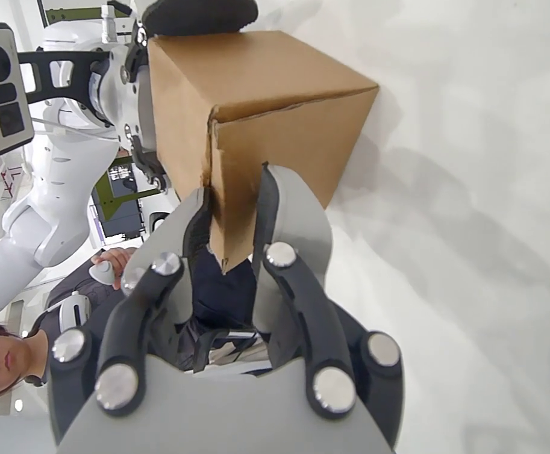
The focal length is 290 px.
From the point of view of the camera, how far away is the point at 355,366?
0.238ft

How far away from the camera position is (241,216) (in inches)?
4.97

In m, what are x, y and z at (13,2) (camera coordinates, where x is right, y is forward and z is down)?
(-4.864, 3.957, -4.147)

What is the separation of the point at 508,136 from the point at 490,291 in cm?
5.7

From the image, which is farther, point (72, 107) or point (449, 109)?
point (72, 107)

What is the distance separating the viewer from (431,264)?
133 mm

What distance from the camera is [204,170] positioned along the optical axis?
0.111 meters

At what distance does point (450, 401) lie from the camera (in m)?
0.152

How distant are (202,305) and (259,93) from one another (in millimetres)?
776

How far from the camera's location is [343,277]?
19.5 centimetres

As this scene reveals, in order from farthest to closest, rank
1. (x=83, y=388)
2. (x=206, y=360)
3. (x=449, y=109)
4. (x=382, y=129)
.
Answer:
(x=206, y=360) → (x=382, y=129) → (x=449, y=109) → (x=83, y=388)

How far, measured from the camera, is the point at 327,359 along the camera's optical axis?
66mm

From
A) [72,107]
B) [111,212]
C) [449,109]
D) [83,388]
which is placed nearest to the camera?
[83,388]

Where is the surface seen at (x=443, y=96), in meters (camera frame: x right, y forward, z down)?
(0.059, 0.100, -0.046)

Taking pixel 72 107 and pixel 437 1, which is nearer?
pixel 437 1

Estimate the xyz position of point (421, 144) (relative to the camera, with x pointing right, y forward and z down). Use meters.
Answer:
(0.057, 0.115, -0.033)

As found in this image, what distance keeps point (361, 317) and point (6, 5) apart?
24.717 feet

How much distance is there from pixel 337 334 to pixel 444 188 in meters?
0.077

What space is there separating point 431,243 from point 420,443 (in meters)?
0.132

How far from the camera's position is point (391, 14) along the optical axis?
0.103 m

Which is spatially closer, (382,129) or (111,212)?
(382,129)

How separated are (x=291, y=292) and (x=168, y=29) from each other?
129mm

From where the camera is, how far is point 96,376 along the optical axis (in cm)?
6.3
